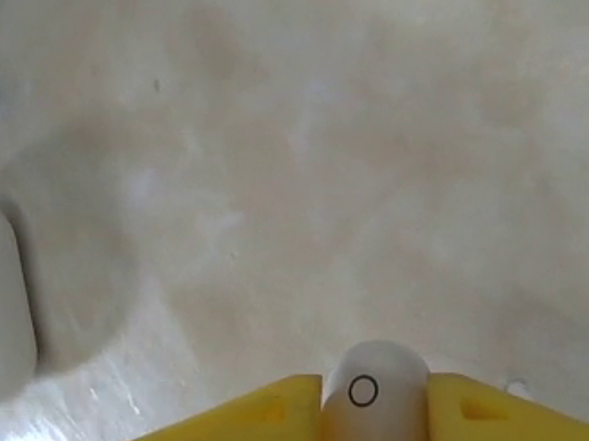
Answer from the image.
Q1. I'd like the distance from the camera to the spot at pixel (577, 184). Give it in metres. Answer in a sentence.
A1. From where the picture was taken, the spot at pixel (577, 184) is about 0.120m away.

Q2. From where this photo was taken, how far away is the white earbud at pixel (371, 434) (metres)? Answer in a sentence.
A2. Measured from the camera, the white earbud at pixel (371, 434) is 0.090m away.

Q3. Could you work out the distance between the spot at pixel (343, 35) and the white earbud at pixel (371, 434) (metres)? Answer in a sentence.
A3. In the real scene, the spot at pixel (343, 35) and the white earbud at pixel (371, 434) are separated by 0.086m, point to point.

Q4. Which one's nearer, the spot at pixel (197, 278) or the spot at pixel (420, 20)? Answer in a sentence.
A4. When the spot at pixel (197, 278) and the spot at pixel (420, 20) are compared by distance to the camera, the closer is the spot at pixel (420, 20).

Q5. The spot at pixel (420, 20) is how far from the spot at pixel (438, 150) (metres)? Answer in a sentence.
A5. The spot at pixel (420, 20) lies at a distance from the spot at pixel (438, 150) of about 0.026m.

